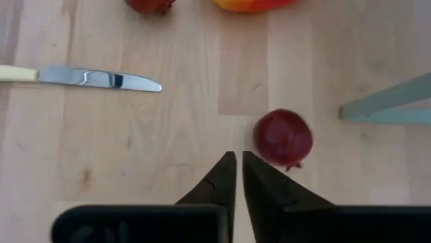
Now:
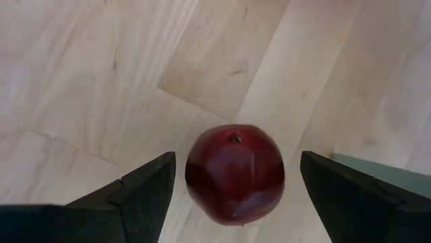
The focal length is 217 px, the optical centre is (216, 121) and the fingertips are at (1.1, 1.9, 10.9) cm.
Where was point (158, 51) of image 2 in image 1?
[211, 96]
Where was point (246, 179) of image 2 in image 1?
[285, 136]
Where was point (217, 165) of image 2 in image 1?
[269, 136]
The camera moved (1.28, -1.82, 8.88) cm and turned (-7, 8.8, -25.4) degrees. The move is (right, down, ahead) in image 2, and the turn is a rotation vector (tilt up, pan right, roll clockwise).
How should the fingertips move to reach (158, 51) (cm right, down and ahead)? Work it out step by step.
In image 1: (211, 96)
Lens distortion: small
Without the rotation = (211, 96) rotated by (7, -8.8, 25.4) degrees = (195, 62)
Disparity in x = 195 - 158 = 37 px
Pixels from centre = 195 - 216 = -21 px
Depth = (focal length × move right - pixels from centre × move ahead) / disparity = (217 × 1.28 - (-21) × 8.88) / 37 = (277.76 - (-186.48)) / 37 = 464.24 / 37 = 12.5 cm
Right of the camera = (x - centre x) × depth / focal length = (158 - 216) × 12.5 / 217 = -3.3 cm
Down from the camera = (y - centre y) × depth / focal length = (51 - 121) × 12.5 / 217 = -4.0 cm
From the fingertips = (right, down, depth) - fingertips = (-3.3, -4.0, 12.5) - (1.1, 1.9, 10.9) = (-4.4, -5.9, 1.6) cm
Is that point where the fingertips would close? no
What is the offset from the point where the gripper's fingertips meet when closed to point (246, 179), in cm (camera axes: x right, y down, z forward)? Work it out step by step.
In image 1: (285, 136)
Lens distortion: small
Without the rotation = (285, 136) rotated by (7, -8.8, 25.4) degrees = (244, 130)
Disparity in y = 130 - 179 = -49 px
Pixels from centre = 130 - 121 = 9 px
Depth = (focal length × move down - pixels from centre × move ahead) / disparity = (217 × (-1.82) - 9 × 8.88) / (-49) = (-394.94 - 79.92) / (-49) = -474.86 / (-49) = 9.7 cm
Right of the camera = (x - centre x) × depth / focal length = (246 - 216) × 9.7 / 217 = 1.3 cm
Down from the camera = (y - centre y) × depth / focal length = (179 - 121) × 9.7 / 217 = 2.6 cm
From the fingertips = (right, down, depth) - fingertips = (1.3, 2.6, 9.7) - (1.1, 1.9, 10.9) = (0.2, 0.7, -1.2) cm
Is that point where the fingertips would close? yes
